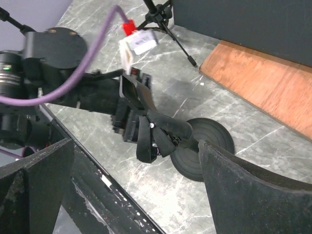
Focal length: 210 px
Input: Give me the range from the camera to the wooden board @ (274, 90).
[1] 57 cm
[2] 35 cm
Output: 2
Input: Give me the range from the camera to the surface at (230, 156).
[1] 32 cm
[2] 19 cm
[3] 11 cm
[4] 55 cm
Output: 3
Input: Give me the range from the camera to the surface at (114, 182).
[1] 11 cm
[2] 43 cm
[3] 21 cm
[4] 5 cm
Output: 2
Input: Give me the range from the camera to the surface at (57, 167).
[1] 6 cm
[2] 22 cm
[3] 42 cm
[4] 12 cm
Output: 4
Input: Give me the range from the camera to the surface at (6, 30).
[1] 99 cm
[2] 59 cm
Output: 2
